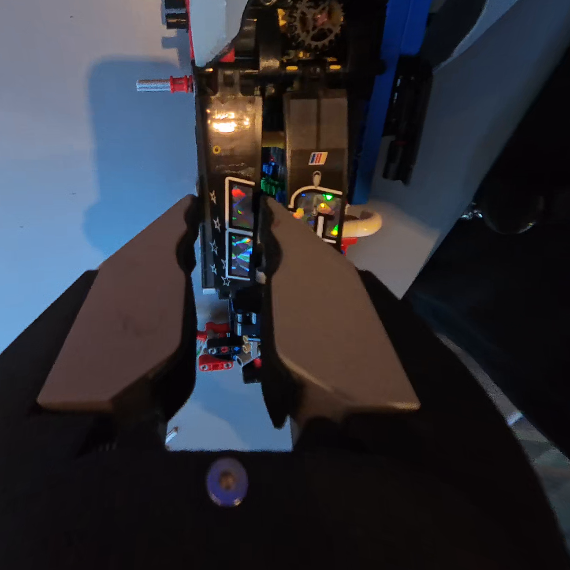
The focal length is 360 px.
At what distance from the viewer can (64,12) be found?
126mm

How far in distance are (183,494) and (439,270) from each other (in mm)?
248

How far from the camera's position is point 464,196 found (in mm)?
246

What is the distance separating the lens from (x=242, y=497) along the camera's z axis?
0.054 meters

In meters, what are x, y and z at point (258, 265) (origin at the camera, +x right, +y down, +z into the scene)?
(-0.013, -0.010, 0.152)

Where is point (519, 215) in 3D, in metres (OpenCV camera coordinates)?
(0.115, -0.038, 0.196)

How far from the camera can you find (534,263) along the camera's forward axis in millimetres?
207

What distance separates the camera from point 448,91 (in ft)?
0.647

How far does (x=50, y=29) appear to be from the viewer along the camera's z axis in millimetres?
128

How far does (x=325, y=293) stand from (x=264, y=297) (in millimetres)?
15

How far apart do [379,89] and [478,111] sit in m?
0.104

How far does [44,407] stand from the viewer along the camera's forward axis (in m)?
0.061

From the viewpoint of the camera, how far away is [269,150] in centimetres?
14.3

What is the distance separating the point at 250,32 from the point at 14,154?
135mm

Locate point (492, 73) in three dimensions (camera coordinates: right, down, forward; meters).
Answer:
(0.110, -0.117, 0.198)

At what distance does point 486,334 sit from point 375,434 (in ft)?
0.675

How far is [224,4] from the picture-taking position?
0.085 metres
